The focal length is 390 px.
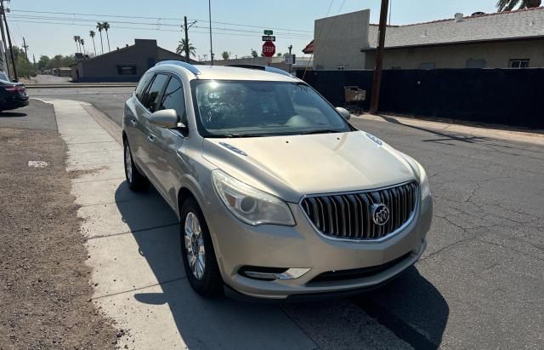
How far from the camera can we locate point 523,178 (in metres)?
6.91

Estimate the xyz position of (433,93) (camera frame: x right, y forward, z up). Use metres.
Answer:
(6.60, 15.98, 3.32)

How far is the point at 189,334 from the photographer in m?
2.72

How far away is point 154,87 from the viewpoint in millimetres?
4887

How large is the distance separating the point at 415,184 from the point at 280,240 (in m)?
1.23

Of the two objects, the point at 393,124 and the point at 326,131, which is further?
the point at 393,124

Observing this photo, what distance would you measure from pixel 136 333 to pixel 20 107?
1628 centimetres

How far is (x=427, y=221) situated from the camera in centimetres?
306

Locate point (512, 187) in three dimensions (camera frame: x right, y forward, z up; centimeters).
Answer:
(386, 629, -20)

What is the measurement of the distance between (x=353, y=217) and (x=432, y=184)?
14.4 feet

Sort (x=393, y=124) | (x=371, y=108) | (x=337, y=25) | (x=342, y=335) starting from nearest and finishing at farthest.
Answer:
(x=342, y=335)
(x=393, y=124)
(x=371, y=108)
(x=337, y=25)

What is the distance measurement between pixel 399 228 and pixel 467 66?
19.6m

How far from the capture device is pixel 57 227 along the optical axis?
4.45 m

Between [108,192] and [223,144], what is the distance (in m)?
3.44

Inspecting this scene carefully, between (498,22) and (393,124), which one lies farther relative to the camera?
(498,22)

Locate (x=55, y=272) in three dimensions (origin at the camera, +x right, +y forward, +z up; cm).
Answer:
(-192, 348, -87)

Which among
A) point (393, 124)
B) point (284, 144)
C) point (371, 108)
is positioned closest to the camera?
point (284, 144)

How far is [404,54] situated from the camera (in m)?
22.6

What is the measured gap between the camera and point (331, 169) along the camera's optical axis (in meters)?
2.79

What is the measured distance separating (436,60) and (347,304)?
68.1 ft

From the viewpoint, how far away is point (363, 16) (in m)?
24.3

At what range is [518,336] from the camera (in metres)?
2.73

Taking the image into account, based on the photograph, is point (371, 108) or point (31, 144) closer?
point (31, 144)
